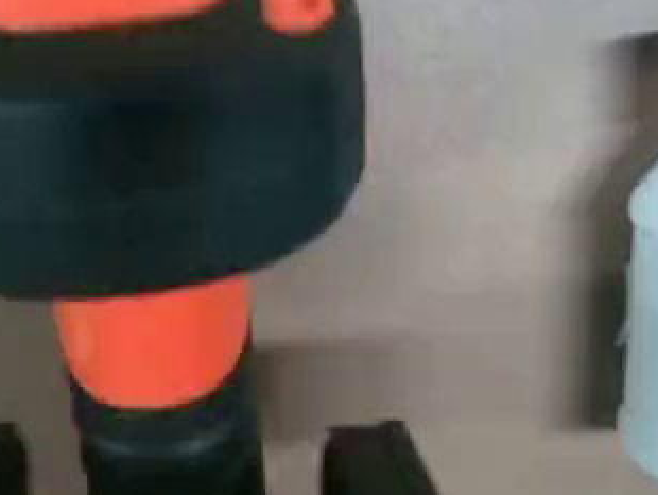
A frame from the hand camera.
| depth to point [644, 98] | 200 millimetres. |
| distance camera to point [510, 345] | 217 millimetres. |
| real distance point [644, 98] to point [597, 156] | 17 millimetres. |
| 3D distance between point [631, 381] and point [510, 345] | 29 millimetres. |
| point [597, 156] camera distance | 203 millimetres. |
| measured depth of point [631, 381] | 203 millimetres. |
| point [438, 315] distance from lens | 211 millimetres. |
